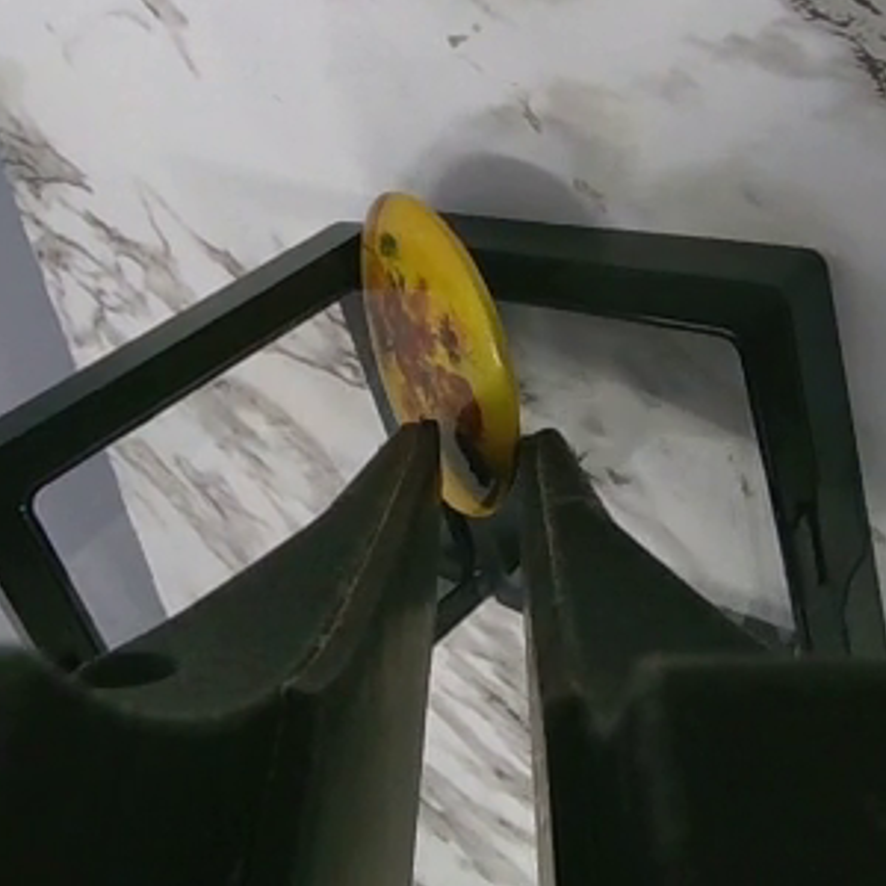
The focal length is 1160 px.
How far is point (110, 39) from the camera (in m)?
0.209
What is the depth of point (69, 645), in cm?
14.4
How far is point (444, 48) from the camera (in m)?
0.152
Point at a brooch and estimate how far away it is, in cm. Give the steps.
Position in the image: (438, 349)
Edges: (404, 197), (478, 519)
Size in pixels = sqrt((478 - 404)**2 + (519 - 197)**2) = 330 px
Real size ~ 4.3 cm
Depth = focal length * real size / size in pixels = 1160 * 4.3 / 330 = 15.1 cm
